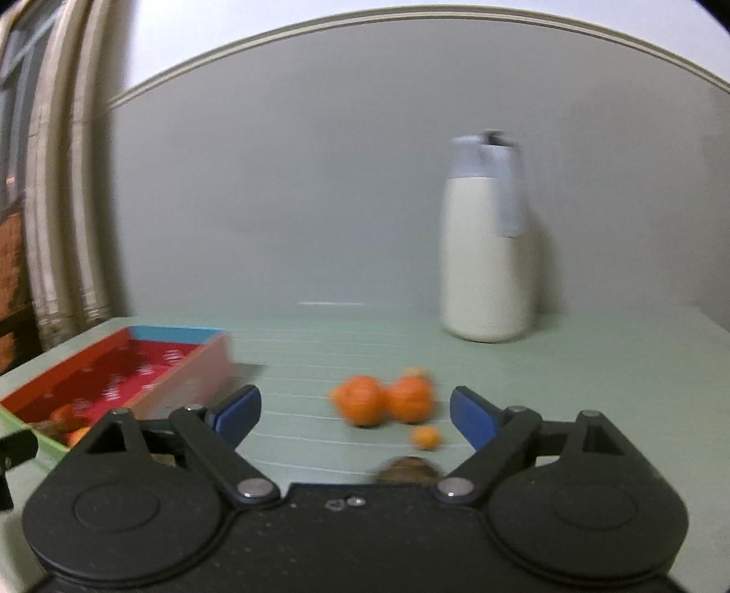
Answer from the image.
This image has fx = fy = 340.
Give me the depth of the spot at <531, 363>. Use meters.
About 0.361 m.
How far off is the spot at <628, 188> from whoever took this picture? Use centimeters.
That's 42.9 cm.
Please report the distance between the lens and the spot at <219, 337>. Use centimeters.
Depth: 35.2 cm.
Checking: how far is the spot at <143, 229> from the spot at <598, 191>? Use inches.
Best guess: 36.4 in.
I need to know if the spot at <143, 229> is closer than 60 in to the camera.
Yes
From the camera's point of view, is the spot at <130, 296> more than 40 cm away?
Yes
